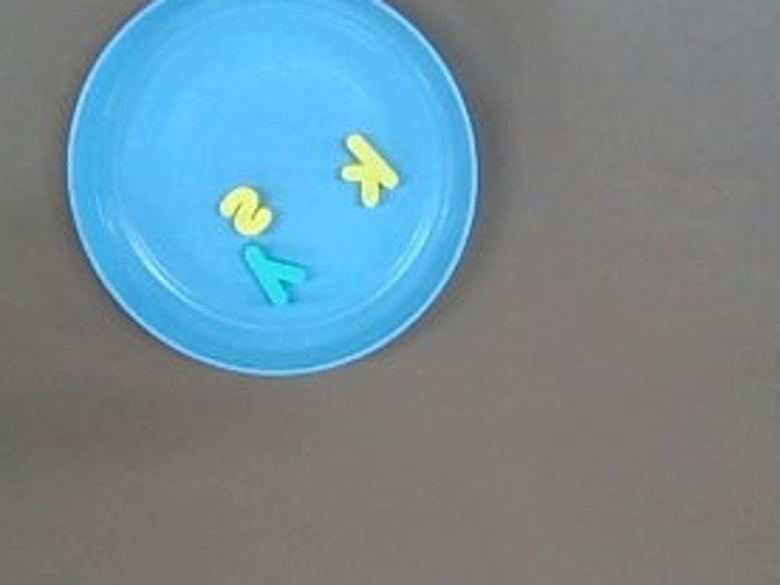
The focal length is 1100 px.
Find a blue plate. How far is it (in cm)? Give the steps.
Location: (284, 89)
Edge pixels: (69, 170), (476, 170)
Apparent span = 476 - 69 = 407 px
Physical span: about 19.7 cm
Depth = focal length * physical span / apparent span = 1100 * 19.7 / 407 = 53.2 cm
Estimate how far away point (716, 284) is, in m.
0.570
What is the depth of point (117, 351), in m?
0.577
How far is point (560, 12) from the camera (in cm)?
53.3
